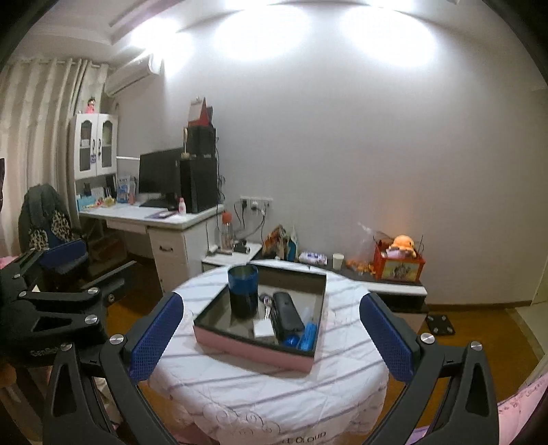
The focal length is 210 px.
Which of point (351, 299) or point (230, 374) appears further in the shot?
point (351, 299)

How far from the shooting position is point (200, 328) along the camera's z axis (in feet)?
1.176

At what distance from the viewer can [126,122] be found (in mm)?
1644

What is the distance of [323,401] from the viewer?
25.1 cm

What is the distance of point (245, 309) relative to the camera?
0.448 metres

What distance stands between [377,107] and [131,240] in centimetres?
271.8

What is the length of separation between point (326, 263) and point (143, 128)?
2.043 metres

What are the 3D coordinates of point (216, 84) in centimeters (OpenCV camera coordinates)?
(-42.1, -117.3, 131.0)

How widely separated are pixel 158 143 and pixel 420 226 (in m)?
2.239

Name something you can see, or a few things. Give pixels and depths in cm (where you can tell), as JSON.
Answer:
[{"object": "office chair", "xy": [48, 219]}, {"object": "low cabinet", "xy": [394, 288], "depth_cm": 110.1}, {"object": "striped white cloth", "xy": [260, 394], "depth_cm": 26.8}, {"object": "black case", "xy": [287, 315], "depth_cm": 41.7}, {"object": "white block", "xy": [263, 329], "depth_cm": 39.4}, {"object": "pink-walled tray", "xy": [253, 351], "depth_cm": 33.4}]

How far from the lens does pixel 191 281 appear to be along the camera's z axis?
0.595 m

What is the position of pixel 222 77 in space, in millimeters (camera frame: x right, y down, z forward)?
(-373, -1216, 1281)

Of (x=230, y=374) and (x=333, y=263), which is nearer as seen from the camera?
(x=230, y=374)

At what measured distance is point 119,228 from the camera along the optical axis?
1276mm

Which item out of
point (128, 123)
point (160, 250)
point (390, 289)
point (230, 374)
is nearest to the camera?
point (230, 374)

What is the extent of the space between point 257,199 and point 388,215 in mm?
928

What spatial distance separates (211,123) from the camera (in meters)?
1.314

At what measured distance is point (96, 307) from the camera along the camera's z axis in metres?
0.077
